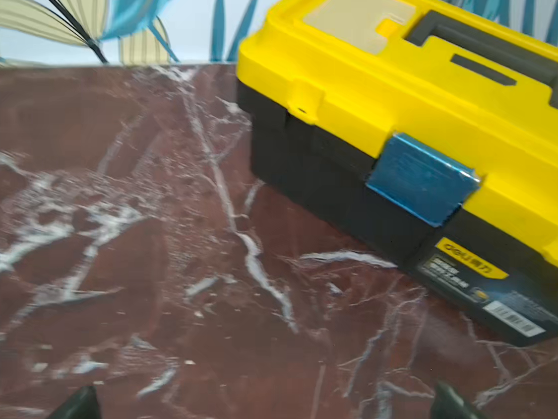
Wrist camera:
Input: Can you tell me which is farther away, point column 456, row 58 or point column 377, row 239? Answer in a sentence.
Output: Point column 377, row 239 is farther.
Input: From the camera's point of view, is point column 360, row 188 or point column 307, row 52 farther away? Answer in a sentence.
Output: Point column 360, row 188, it's more distant.
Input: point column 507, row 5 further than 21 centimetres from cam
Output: yes
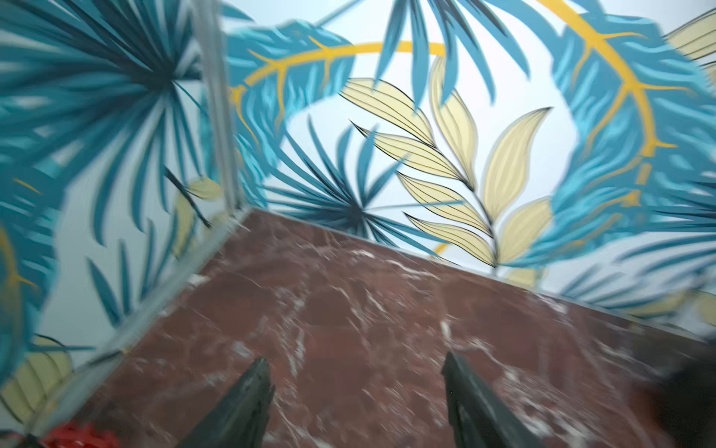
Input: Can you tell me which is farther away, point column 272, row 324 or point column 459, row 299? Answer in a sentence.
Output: Point column 459, row 299 is farther.
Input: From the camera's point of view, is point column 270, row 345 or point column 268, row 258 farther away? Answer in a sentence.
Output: Point column 268, row 258, it's more distant.
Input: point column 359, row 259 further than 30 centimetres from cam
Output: yes
